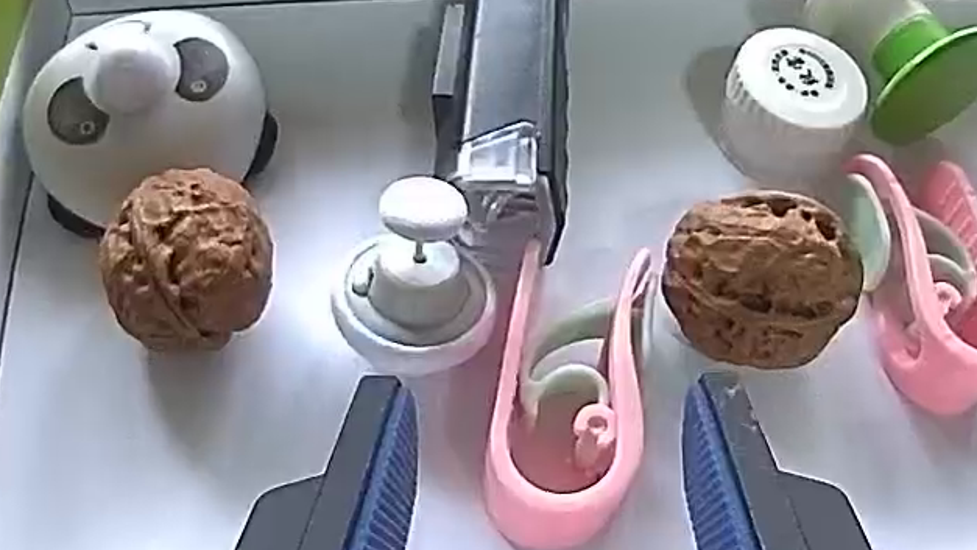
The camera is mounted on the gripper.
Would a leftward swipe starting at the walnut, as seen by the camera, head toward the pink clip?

yes

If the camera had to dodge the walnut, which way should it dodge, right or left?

left

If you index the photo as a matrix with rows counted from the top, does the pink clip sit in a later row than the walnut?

yes

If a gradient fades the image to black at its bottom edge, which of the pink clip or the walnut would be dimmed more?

the pink clip

